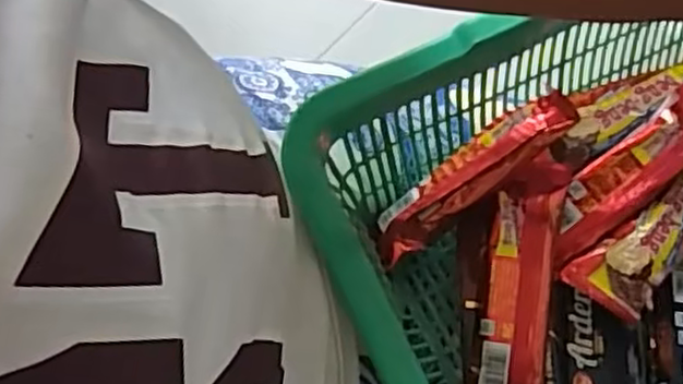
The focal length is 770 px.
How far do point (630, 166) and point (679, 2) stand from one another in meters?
0.182

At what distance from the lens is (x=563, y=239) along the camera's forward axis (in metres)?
0.440

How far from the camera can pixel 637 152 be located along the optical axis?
0.445 metres

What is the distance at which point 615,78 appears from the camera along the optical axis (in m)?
0.474

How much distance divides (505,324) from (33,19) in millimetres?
311

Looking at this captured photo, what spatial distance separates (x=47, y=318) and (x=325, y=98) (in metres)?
0.230

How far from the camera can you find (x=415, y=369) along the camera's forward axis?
350 millimetres

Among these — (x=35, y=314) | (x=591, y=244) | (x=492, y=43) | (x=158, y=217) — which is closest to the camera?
(x=35, y=314)

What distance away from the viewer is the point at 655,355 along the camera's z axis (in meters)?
0.433

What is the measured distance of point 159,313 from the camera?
188mm

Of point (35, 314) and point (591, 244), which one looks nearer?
point (35, 314)

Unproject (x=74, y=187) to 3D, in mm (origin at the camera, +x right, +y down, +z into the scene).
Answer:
(-58, -1, 173)

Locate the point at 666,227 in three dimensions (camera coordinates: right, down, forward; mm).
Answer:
(186, 20, 432)

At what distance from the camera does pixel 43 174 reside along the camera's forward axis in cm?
17.0

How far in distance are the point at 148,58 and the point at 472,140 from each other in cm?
27.3

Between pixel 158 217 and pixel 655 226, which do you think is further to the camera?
pixel 655 226

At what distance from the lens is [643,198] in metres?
0.435

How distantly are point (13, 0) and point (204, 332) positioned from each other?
9.1 centimetres

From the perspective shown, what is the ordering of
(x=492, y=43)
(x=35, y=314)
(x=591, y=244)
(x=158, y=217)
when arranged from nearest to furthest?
1. (x=35, y=314)
2. (x=158, y=217)
3. (x=492, y=43)
4. (x=591, y=244)

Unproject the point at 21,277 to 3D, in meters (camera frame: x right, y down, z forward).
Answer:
(-0.066, 0.018, 0.168)

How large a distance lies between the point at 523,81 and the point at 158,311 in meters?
0.304

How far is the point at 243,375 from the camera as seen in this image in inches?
8.96
